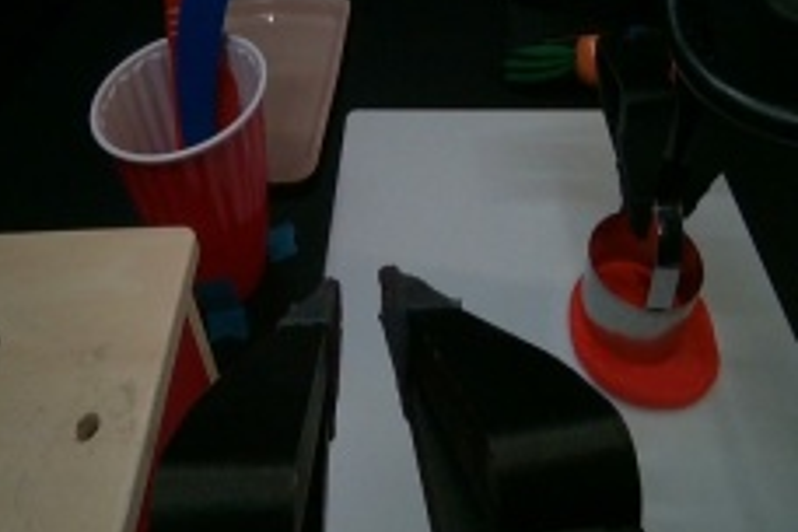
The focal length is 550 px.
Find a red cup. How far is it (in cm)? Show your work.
Location: (215, 187)
Opposite edges: (121, 170), (265, 167)
Size in pixels = sqrt((265 - 121)^2 + (170 - 167)^2) = 144 px
Real size: about 7.4 cm
Distance from the camera = focal length * real size / size in pixels = 550 * 7.4 / 144 = 28.3 cm
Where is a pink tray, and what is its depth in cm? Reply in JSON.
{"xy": [299, 36], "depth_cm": 51.5}
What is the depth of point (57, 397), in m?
0.195
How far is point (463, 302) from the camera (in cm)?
32.3
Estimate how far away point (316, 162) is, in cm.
40.9
